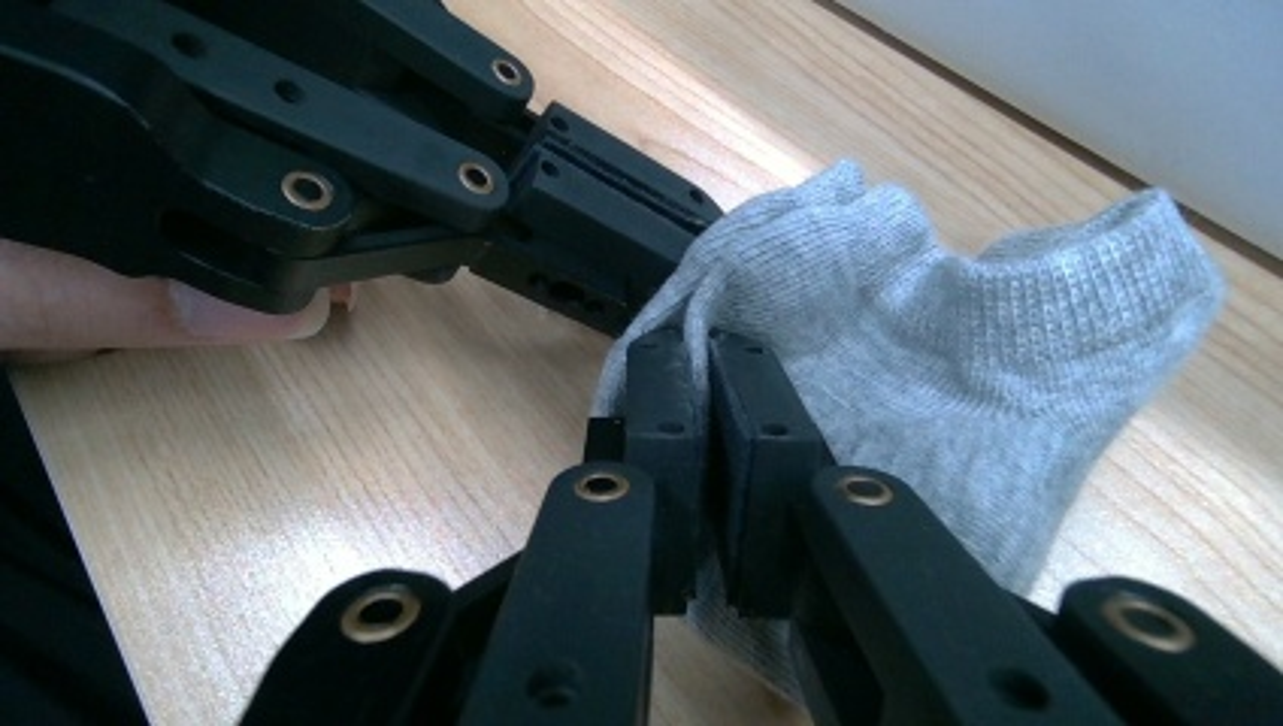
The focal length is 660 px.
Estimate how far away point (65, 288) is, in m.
0.08
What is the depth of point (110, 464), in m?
0.12
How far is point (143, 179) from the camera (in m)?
0.07
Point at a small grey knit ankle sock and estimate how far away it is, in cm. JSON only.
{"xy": [924, 325], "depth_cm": 8.7}
